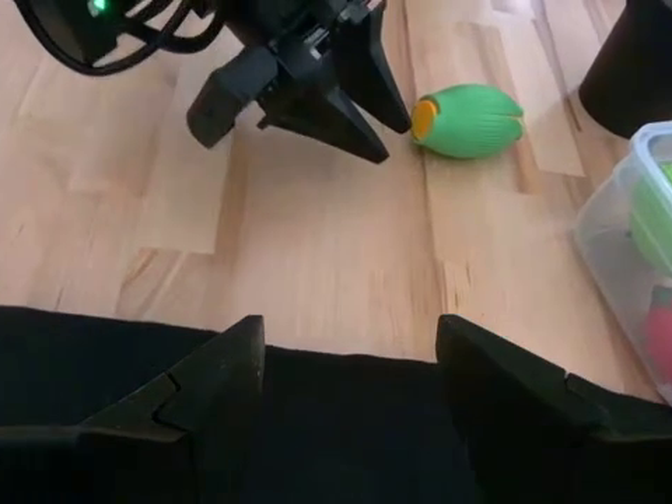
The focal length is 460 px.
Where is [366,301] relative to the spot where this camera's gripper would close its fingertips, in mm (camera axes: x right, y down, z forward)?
(12, 10, 159)

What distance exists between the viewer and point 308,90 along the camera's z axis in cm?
25.6

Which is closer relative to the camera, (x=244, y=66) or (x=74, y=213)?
(x=244, y=66)

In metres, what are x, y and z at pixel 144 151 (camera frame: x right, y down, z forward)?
(-0.123, -0.064, 0.288)

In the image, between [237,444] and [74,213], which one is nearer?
[237,444]

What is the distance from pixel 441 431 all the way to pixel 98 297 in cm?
19.1

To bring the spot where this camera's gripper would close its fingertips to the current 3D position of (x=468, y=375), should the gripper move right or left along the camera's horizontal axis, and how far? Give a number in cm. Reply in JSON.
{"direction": "right", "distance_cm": 2.1}

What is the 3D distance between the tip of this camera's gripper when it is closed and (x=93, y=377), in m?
0.15

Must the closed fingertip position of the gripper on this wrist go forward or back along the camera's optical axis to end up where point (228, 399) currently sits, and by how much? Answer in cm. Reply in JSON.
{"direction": "back", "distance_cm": 3.5}

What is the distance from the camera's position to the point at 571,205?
1.133 feet

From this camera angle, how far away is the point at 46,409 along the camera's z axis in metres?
0.19

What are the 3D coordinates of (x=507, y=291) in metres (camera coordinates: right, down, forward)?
(0.108, 0.025, 0.293)

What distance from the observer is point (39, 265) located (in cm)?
23.6

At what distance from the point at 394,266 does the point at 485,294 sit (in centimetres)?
6.0

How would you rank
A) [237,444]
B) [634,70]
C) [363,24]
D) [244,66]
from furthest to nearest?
[634,70] > [363,24] > [244,66] > [237,444]

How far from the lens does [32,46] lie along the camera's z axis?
0.31 metres

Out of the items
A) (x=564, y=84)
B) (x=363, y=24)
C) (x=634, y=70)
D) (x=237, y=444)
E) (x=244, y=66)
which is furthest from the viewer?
(x=564, y=84)

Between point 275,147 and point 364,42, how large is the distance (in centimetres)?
8.8

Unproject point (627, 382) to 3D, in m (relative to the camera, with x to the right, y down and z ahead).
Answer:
(0.175, 0.079, 0.279)

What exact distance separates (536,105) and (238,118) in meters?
0.26

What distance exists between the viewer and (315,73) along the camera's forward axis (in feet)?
0.83

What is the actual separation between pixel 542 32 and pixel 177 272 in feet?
1.39

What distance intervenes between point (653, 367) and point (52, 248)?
0.35m

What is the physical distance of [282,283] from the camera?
262 mm

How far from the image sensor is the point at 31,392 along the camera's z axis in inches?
7.66

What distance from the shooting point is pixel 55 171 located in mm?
267

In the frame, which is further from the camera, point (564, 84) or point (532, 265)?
point (564, 84)
